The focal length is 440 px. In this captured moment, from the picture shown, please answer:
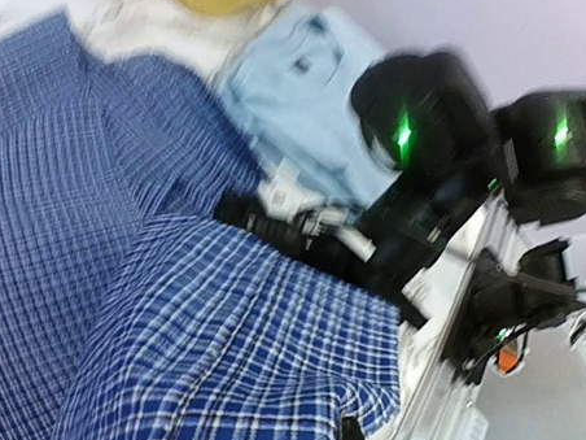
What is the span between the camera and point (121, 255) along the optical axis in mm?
284

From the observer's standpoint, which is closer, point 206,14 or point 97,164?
point 97,164

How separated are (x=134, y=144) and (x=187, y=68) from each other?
100 mm

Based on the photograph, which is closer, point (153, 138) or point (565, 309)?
point (153, 138)

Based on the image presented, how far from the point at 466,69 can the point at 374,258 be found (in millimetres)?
127

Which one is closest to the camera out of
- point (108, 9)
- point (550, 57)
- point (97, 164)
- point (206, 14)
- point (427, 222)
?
point (427, 222)

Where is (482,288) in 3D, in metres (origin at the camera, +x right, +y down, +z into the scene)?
(0.231, 0.085, 0.495)

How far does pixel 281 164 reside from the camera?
413 millimetres

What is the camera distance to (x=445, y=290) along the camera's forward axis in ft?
1.59

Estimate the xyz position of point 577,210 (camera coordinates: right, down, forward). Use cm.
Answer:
(17.0, -0.5, 22.3)

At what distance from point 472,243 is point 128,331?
0.52 m

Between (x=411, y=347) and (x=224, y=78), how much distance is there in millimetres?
323

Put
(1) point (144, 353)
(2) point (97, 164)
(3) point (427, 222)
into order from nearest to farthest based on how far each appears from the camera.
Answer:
(1) point (144, 353) < (3) point (427, 222) < (2) point (97, 164)

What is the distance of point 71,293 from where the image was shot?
25.5 centimetres

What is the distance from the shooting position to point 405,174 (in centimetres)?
24.9

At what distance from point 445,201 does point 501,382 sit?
35.3 cm

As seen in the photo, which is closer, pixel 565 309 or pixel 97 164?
pixel 97 164

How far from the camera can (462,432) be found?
0.42 meters

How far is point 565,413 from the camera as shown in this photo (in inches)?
21.55

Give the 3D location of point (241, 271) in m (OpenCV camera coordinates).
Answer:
(-0.018, 0.018, 0.152)

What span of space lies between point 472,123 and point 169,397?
0.20 meters

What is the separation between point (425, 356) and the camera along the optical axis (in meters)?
0.43

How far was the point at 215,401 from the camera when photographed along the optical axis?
8.9cm
